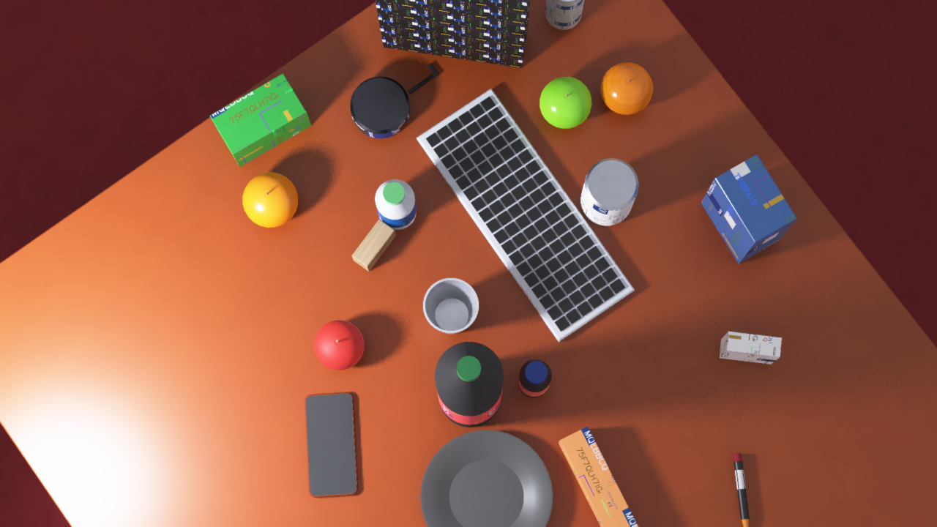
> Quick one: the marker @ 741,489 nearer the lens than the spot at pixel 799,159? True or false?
true
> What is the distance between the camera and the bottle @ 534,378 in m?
roughly 2.40 m
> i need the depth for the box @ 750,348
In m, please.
roughly 2.44 m
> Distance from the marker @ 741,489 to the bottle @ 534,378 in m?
roughly 0.34 m
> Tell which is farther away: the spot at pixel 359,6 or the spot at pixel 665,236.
the spot at pixel 359,6
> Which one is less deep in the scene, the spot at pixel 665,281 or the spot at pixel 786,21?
the spot at pixel 665,281
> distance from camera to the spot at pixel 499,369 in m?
roughly 2.27 m
